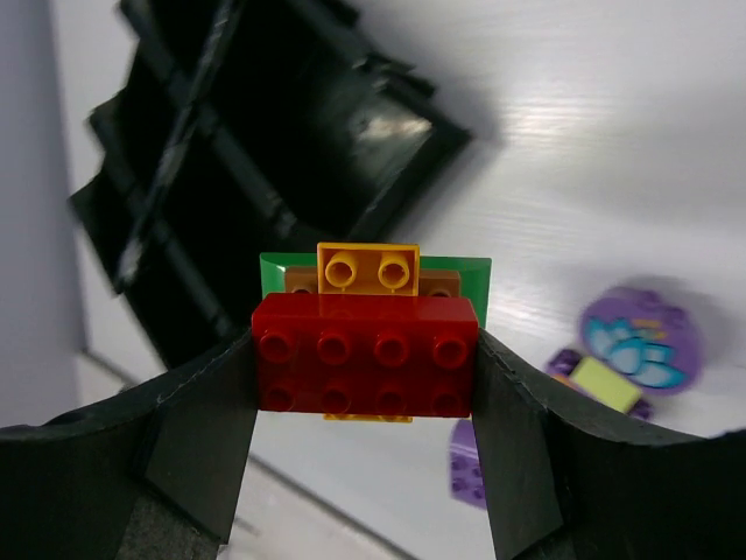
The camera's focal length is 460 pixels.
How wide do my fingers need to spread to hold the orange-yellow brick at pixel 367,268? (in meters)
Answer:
0.016 m
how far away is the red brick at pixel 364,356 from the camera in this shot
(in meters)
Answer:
0.130 m
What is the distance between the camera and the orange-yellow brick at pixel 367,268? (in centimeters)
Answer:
14.2 cm
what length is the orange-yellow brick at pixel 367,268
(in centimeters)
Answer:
3.2 cm
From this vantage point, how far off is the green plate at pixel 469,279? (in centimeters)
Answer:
17.3 cm
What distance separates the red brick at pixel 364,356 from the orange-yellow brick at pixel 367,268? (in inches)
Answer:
1.1 in
